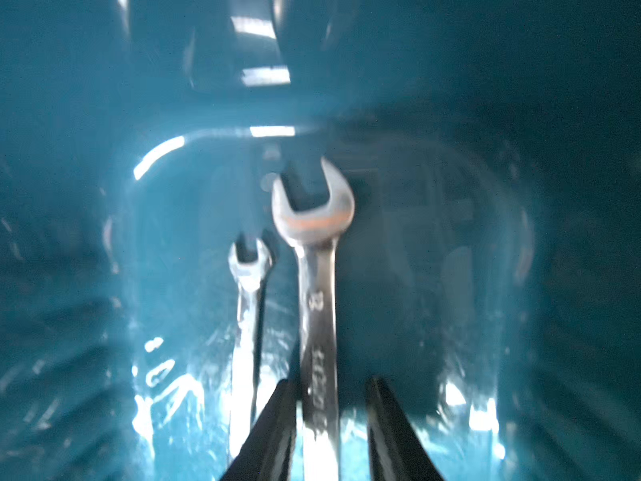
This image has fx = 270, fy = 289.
Give me the depth of the point at (430, 429). [inches] 3.6 in.
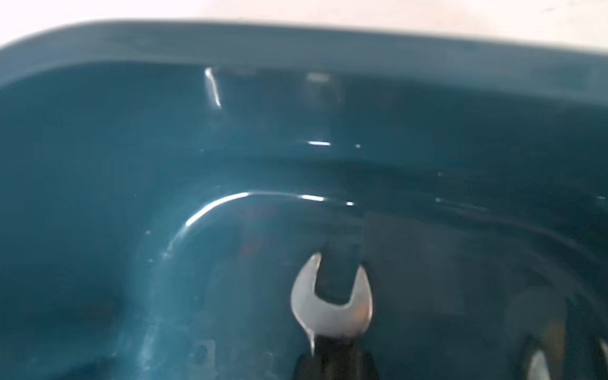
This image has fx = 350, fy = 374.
Give me the depth of the point at (594, 355). [inches] 3.5 in.
